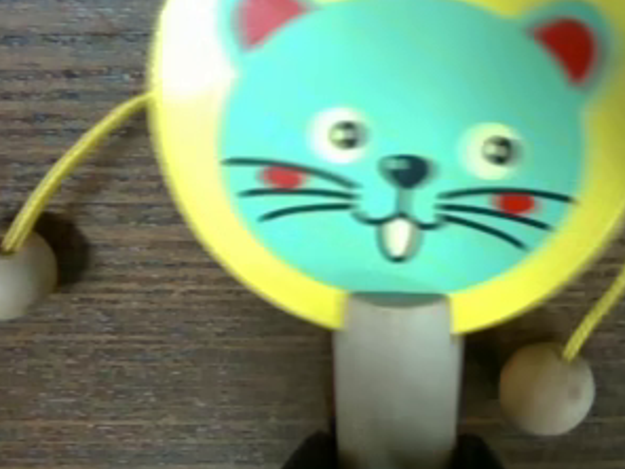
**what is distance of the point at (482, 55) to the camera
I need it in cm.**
6.1 centimetres

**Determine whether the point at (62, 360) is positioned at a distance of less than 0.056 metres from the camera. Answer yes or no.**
No

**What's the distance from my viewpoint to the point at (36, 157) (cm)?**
8.7 centimetres

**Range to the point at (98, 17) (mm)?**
78 millimetres

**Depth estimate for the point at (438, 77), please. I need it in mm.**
62 millimetres

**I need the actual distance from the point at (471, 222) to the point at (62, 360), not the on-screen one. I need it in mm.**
64 millimetres

